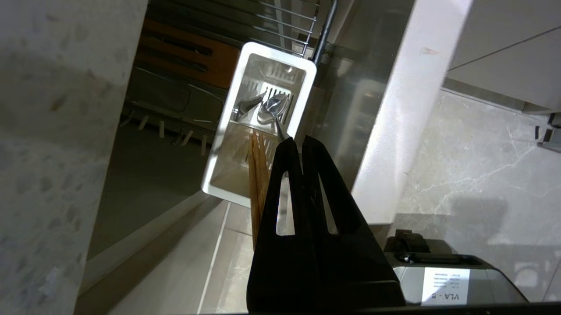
How much distance separates the camera from point (x=238, y=295)?
A. 36.3 inches
B. 67.4 inches
A
How much distance separates the camera from point (x=549, y=267)?
A. 57.1 inches
B. 11.4 inches
C. 19.5 inches
D. 33.4 inches
D
How much distance separates the camera from point (x=533, y=223)?
A. 32.8 inches
B. 57.4 inches
C. 18.8 inches
D. 10.8 inches
A
How much distance separates the camera from point (x=461, y=199)?
A. 18.4 inches
B. 60.9 inches
C. 10.1 inches
D. 33.4 inches
D
